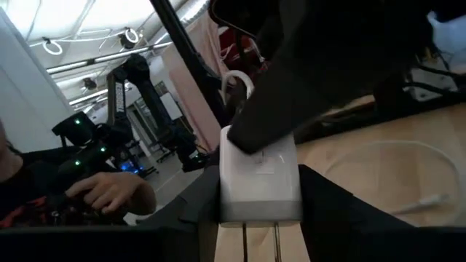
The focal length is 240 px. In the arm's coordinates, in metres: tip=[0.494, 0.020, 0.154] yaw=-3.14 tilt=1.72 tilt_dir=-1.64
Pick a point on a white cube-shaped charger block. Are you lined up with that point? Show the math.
White cube-shaped charger block: pixel (259, 178)
Where the gripper would land, going straight down: below the picture
Gap right in the picture ≈ 0.001 m
Gap up in the picture ≈ -0.021 m (measured parallel to the ground, though from here the point appears above the landing spot)
Picture right, in the arm's axes = (cos(yaw), sin(yaw)) = (cos(-3.14), sin(-3.14)) = (-1.000, -0.002)
Picture up, in the arm's axes = (-sin(yaw), cos(yaw)) = (0.002, -1.000)
Move = gap right * picture right + gap up * picture up = 0.001 * (-1.000, -0.002) + (-0.021) * (0.002, -1.000) = (-0.001, 0.021) m
New position = tip + move = (0.494, 0.020) + (-0.001, 0.021) = (0.493, 0.041) m
Length of the move = sqrt((-0.001)^2 + 0.021^2) = 0.021 m
Lined up (within 0.02 m)? 0.021 >= 0.02, so no
